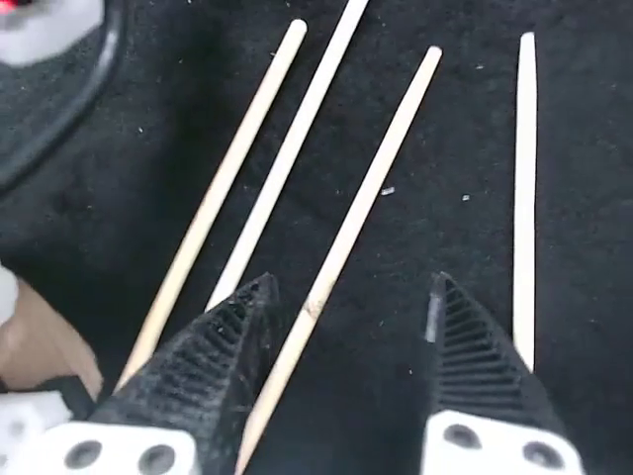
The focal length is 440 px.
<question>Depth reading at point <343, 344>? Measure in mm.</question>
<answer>148 mm.</answer>
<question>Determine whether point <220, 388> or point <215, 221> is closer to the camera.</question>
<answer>Point <220, 388>.</answer>
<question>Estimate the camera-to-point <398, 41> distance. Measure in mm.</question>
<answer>158 mm.</answer>
